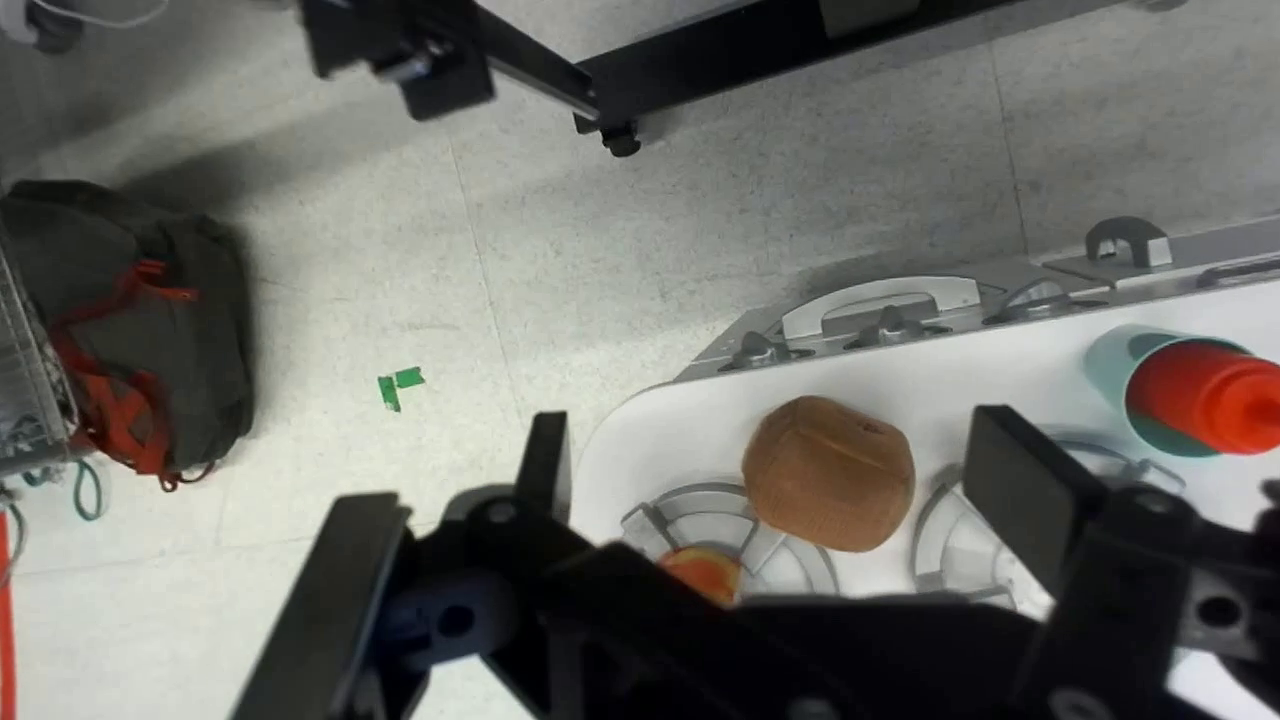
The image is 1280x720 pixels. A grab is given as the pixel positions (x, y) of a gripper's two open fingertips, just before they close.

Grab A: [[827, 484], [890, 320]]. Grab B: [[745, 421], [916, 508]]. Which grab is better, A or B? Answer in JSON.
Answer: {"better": "B", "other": "finger_hits_object"}

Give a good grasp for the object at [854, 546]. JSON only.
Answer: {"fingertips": [[790, 540], [858, 404]]}

